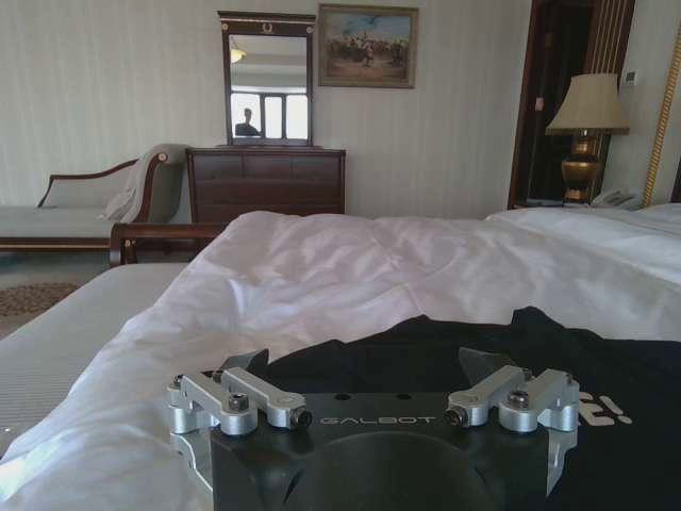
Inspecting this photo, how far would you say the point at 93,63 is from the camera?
126.51 inches

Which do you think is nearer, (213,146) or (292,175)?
(292,175)

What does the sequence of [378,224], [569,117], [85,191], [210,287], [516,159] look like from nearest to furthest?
1. [210,287]
2. [378,224]
3. [569,117]
4. [85,191]
5. [516,159]

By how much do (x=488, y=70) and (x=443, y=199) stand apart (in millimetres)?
1144

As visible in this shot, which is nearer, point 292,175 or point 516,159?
point 292,175

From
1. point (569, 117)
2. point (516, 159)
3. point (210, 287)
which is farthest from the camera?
point (516, 159)

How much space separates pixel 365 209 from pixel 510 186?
132.3 centimetres

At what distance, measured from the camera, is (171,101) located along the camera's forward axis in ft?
10.981

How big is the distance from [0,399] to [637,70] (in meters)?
3.106

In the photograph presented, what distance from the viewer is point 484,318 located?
0.719 m

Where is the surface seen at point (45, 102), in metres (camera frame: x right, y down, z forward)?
(-2.325, -1.239, 3.246)

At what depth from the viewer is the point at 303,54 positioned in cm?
332.8

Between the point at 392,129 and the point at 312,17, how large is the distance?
1.071m

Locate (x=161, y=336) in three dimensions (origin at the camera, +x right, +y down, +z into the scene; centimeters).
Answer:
(-24.5, 10.2, 56.4)

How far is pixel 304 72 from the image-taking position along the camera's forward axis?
11.052 ft

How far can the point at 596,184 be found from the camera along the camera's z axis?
2.617 m

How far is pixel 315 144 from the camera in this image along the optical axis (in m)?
3.559

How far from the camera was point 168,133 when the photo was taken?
11.175 ft

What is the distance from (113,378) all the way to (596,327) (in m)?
0.729

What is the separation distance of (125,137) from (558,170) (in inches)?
143.01

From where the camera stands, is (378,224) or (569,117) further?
(569,117)

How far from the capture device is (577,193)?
2.534 m

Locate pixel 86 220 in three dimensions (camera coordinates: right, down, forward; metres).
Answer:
(-1.757, -0.277, 2.856)
